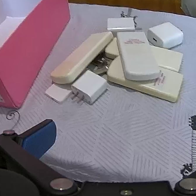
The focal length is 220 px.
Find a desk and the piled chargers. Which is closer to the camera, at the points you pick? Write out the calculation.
Desk: pixel (128, 132), depth ≈ 30.4 cm
Piled chargers: pixel (126, 61), depth ≈ 35.5 cm
Comparison: 30.4 < 35.5
Answer: desk
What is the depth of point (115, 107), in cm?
33.5
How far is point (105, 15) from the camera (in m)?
0.533
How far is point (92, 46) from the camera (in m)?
0.394
